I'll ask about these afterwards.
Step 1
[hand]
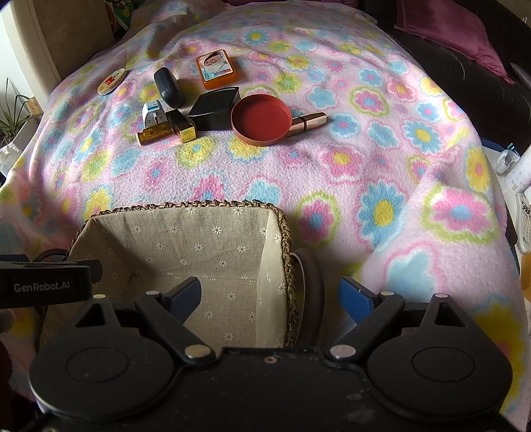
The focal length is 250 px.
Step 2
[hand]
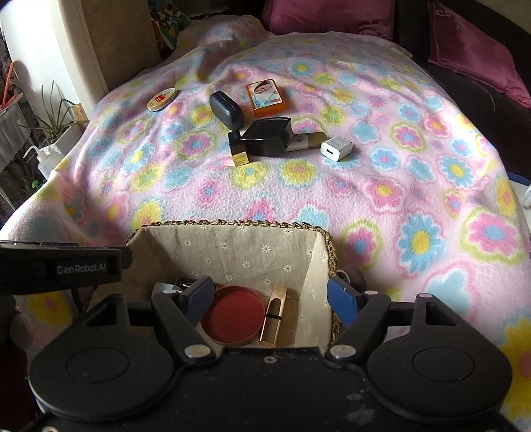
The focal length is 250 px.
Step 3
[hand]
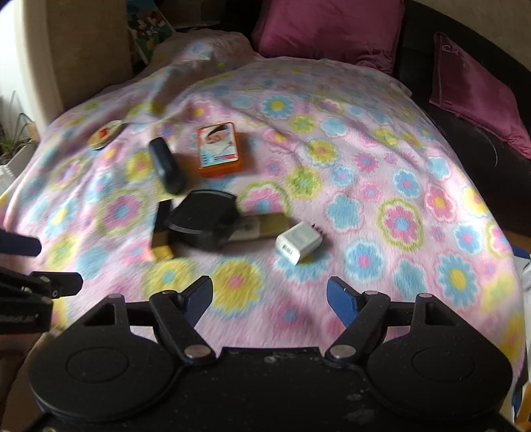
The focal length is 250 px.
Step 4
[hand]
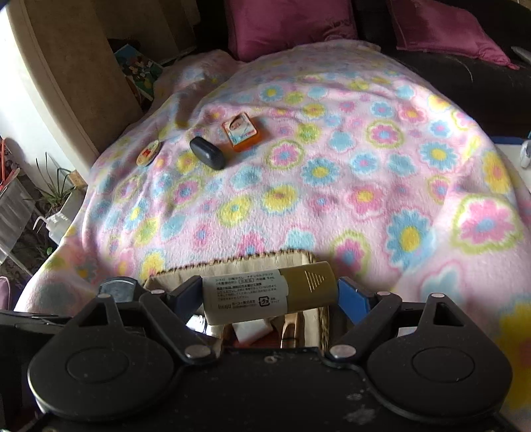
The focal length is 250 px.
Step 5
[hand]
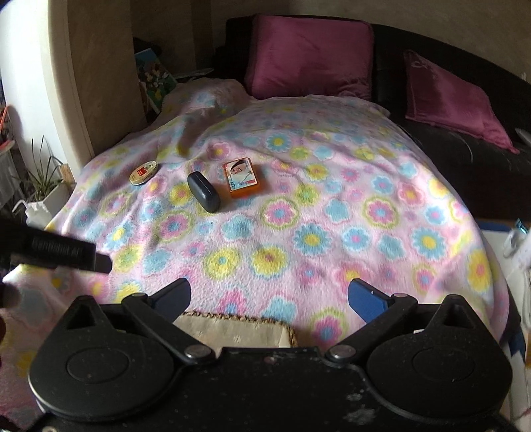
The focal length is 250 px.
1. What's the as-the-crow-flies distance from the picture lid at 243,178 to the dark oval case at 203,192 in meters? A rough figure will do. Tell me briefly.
0.08 m or so.
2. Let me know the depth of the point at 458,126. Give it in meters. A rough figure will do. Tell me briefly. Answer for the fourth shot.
About 0.30 m from the camera.
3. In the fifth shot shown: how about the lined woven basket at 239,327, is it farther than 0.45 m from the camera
no
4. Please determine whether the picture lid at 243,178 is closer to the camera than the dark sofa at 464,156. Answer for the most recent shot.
yes
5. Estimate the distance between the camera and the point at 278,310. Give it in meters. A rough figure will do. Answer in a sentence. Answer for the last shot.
It's 0.28 m away.
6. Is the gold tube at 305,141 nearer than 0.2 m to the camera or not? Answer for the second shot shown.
no
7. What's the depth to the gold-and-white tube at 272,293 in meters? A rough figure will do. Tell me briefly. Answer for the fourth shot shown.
Depth: 0.13 m.
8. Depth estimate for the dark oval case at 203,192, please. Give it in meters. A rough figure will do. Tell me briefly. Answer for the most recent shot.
Depth: 0.41 m.
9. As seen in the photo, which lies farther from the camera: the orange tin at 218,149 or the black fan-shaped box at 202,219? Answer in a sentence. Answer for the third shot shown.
The orange tin is deeper.
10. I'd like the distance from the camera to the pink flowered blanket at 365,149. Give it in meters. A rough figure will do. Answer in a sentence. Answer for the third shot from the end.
It's about 0.37 m away.
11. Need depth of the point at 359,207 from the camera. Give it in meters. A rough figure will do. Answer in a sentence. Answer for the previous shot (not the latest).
That's 0.29 m.
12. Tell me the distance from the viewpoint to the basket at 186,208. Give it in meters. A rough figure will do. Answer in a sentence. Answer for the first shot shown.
It's 0.23 m away.
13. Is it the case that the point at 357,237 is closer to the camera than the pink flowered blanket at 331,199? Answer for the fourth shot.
yes
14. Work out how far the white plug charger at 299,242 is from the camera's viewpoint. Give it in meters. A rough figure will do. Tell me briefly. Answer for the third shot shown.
Estimated at 0.26 m.
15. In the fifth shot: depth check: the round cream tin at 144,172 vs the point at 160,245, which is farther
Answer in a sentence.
The more distant is the round cream tin at 144,172.
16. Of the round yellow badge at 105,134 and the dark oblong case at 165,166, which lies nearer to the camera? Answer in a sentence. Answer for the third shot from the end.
The closer one is the dark oblong case.
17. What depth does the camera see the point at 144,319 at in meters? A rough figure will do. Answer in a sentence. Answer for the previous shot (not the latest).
The camera is 0.08 m from the point at 144,319.
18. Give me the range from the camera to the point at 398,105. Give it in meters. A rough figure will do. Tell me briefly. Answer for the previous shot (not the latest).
0.40 m.
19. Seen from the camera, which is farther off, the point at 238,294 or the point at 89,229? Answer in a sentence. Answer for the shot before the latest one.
That would be the point at 89,229.
